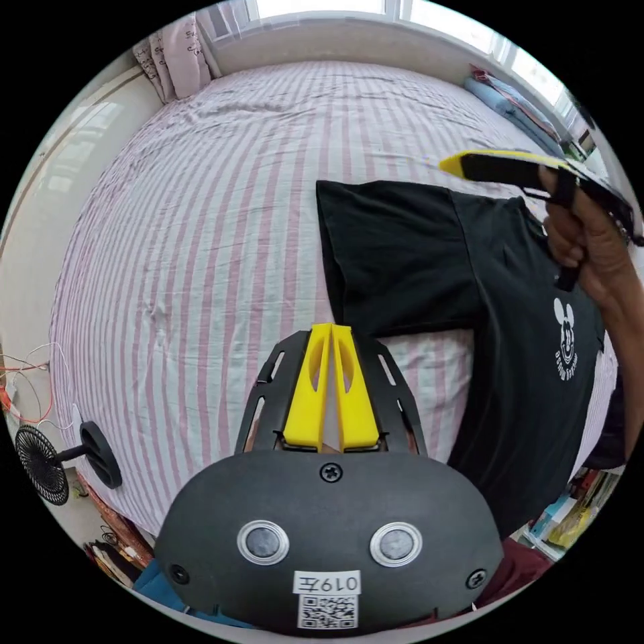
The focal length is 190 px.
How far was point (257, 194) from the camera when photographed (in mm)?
262

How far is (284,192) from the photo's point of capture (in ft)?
0.86

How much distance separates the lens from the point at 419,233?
249 mm

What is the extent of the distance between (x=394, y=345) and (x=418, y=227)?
18.7 cm

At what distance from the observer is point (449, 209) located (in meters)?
0.25

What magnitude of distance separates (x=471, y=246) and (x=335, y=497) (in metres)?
0.36

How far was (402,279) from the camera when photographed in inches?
9.47

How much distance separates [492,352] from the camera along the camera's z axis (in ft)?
0.71

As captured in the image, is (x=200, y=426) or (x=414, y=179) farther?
(x=414, y=179)

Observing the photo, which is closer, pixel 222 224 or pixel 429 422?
pixel 429 422

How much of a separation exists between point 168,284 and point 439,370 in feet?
1.46

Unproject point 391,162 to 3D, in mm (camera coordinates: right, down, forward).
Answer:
(127, -313, 267)

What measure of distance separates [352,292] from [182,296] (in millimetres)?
258

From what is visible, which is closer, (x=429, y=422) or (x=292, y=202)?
(x=429, y=422)

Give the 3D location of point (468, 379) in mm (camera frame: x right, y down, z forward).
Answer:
(214, 78, 229)

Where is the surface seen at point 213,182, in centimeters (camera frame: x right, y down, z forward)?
(-22.0, -28.5, 27.1)

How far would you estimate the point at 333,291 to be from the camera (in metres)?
0.24

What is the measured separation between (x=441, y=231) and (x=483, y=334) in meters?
0.17

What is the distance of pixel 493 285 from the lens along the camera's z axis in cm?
23.4

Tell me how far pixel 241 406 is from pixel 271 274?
7.11 inches

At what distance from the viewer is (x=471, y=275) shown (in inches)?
9.22
